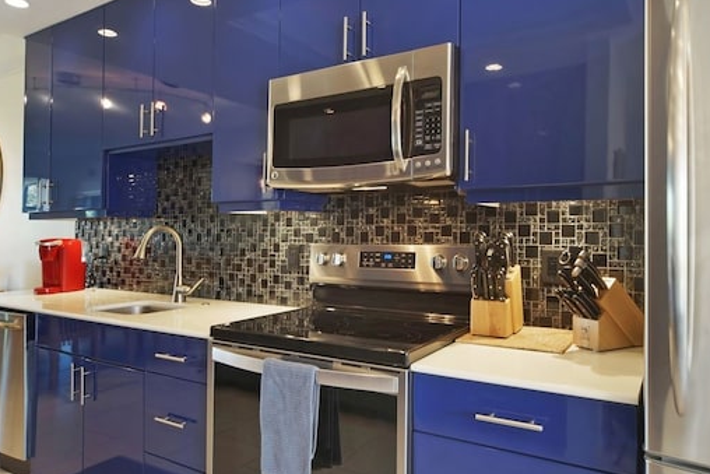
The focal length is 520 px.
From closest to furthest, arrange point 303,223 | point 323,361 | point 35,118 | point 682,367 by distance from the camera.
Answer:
point 682,367, point 323,361, point 303,223, point 35,118

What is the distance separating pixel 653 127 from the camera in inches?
39.2

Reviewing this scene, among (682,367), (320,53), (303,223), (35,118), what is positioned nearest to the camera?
(682,367)

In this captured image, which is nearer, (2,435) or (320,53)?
(320,53)

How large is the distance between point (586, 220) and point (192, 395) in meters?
1.48

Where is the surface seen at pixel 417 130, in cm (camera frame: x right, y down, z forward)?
(20, -34, 165)

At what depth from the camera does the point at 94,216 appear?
9.24 ft

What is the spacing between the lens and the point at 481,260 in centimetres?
166

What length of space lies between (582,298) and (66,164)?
274 cm

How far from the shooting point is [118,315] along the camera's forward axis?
7.29 feet

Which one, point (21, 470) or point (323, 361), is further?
point (21, 470)

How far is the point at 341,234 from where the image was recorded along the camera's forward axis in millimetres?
2216

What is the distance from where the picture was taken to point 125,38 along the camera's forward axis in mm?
2584

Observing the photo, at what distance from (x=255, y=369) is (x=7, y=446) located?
5.72ft

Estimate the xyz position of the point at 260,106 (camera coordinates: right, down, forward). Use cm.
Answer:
(-38, -52, 207)

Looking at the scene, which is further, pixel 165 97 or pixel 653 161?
pixel 165 97

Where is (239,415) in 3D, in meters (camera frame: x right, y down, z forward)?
(-0.37, 0.57, 1.69)

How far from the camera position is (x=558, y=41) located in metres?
1.45

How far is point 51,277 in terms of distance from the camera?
10.0ft

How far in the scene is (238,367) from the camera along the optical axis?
1680 millimetres

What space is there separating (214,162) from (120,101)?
0.78 metres

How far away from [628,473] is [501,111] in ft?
3.27

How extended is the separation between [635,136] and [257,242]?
1.69 m
